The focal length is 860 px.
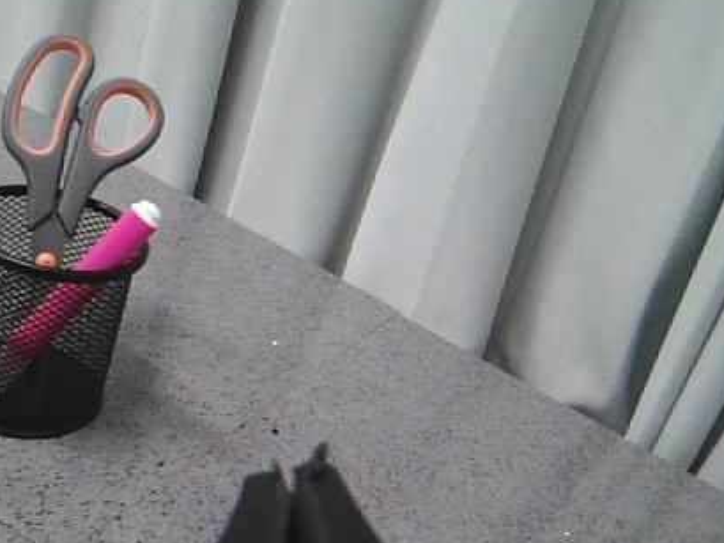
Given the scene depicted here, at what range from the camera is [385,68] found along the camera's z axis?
2.207 ft

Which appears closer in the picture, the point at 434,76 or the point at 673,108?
the point at 673,108

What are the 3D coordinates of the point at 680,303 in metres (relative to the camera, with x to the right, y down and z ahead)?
(0.217, 0.022, 0.614)

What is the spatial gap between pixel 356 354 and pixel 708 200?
9.90 inches

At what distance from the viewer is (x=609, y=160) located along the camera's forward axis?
0.615 m

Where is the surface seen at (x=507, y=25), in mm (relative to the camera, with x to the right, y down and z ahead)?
(95, -162, 590)

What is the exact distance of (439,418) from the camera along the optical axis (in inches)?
22.22

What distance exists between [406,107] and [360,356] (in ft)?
0.626

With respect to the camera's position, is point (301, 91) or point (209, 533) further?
point (301, 91)

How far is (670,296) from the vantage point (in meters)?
0.619

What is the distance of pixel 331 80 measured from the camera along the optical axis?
667 mm

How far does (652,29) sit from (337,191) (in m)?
0.255

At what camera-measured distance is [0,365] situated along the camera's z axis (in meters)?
0.395

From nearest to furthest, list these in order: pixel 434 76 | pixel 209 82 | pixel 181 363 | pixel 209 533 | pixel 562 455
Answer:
1. pixel 209 533
2. pixel 181 363
3. pixel 562 455
4. pixel 434 76
5. pixel 209 82

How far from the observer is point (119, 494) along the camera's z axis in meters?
0.398

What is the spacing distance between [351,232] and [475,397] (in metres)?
0.191

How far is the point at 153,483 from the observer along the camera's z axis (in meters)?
0.413

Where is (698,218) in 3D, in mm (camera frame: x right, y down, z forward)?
(220, -34, 594)

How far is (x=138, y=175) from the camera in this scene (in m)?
0.747

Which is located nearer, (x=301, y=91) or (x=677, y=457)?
(x=677, y=457)

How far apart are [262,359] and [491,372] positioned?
185 mm

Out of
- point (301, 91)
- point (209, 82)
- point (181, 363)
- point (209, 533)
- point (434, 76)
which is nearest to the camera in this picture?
point (209, 533)

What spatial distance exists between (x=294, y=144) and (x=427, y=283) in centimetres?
15.4
